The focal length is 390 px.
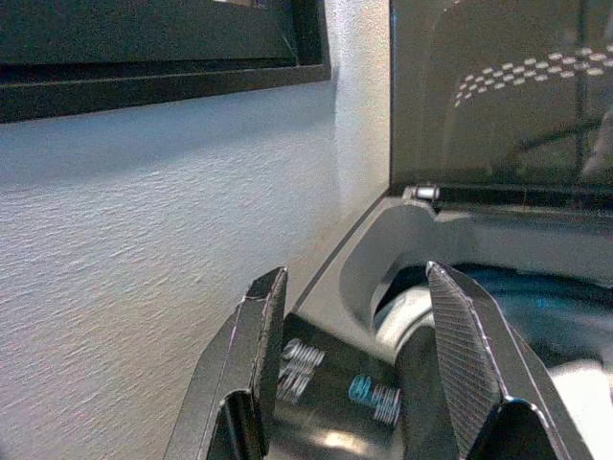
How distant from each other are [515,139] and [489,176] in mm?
51

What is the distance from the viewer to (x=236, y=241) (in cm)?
47.9

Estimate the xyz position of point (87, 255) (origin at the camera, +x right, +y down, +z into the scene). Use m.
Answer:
(-0.182, 0.022, 0.313)

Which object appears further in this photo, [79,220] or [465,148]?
[465,148]

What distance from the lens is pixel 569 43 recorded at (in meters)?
0.389

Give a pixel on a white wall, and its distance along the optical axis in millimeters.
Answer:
(144, 240), 360 millimeters

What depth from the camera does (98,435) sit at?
0.342 metres

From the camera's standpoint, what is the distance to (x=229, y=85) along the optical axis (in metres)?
0.424

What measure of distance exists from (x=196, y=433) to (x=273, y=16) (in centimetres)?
58.4

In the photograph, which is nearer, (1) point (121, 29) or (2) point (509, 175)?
(1) point (121, 29)

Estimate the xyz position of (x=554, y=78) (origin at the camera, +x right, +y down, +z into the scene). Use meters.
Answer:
(0.255, -0.158, 0.406)

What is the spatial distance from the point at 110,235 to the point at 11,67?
5.41 inches

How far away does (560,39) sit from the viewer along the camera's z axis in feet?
1.282

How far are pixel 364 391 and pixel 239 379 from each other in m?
0.195

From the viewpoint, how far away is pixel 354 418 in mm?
229

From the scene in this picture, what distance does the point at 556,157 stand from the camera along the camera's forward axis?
0.432 m

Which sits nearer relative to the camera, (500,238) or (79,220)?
(79,220)

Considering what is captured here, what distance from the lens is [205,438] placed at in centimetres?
6.1
